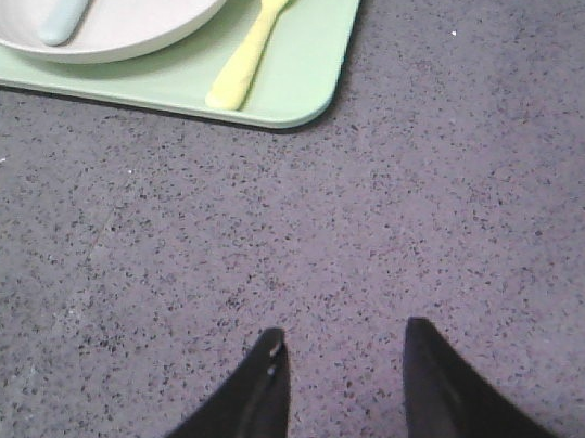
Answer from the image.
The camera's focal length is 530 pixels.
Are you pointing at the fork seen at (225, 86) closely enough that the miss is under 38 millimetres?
no
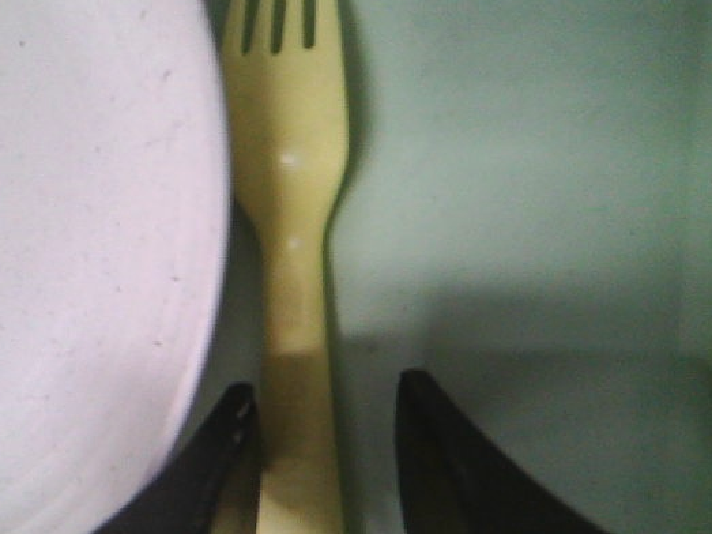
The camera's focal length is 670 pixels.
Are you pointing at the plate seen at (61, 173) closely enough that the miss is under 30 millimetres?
no
